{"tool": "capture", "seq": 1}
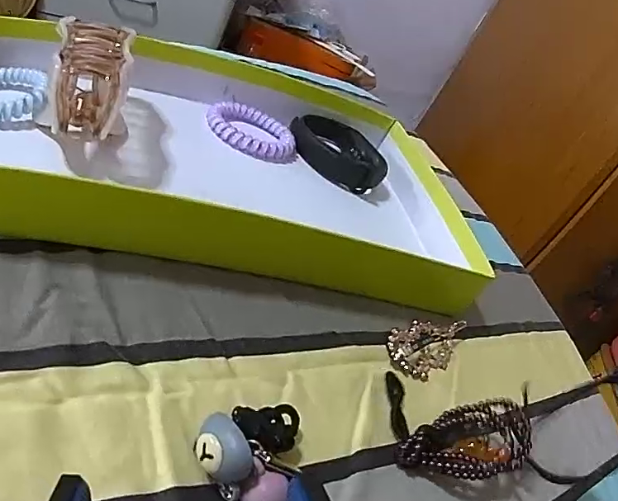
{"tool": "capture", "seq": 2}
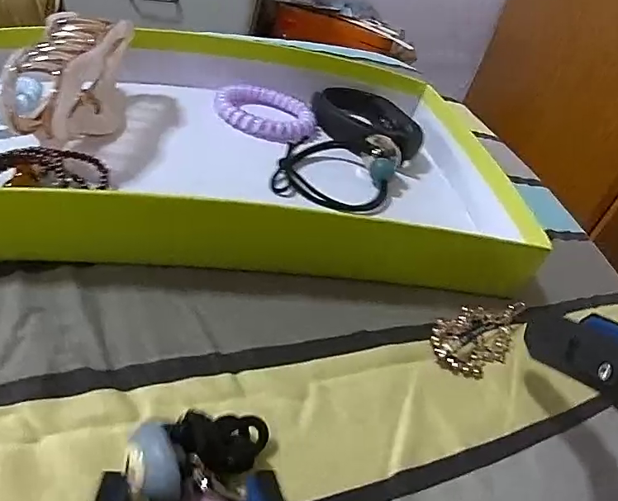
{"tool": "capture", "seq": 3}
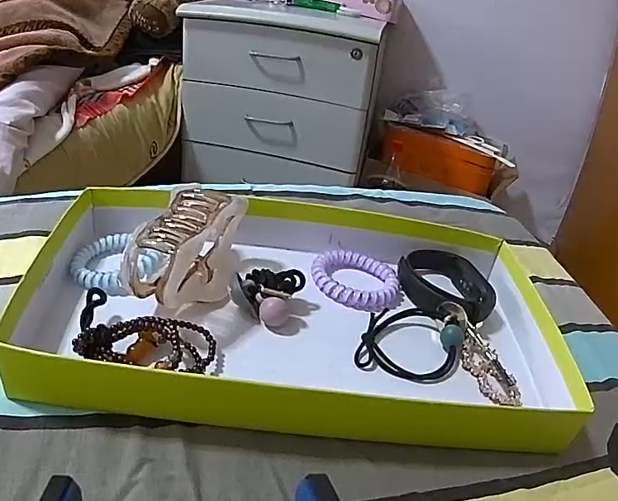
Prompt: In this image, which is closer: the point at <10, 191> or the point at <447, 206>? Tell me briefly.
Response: That would be the point at <447, 206>.

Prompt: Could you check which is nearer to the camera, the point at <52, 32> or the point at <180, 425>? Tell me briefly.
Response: Looks like the point at <180, 425>.

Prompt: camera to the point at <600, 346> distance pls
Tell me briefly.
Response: Approximately 31.4 centimetres.

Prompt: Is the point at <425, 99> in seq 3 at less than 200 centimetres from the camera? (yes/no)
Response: Yes

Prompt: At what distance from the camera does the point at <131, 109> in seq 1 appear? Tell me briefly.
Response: The camera is 26.1 centimetres from the point at <131, 109> in seq 1.

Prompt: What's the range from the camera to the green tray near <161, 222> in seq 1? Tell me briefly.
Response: I'd estimate 17.6 centimetres.

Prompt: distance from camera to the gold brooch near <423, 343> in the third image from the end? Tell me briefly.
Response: 23.7 centimetres, roughly.

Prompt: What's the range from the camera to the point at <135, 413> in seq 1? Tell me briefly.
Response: 14.1 centimetres.

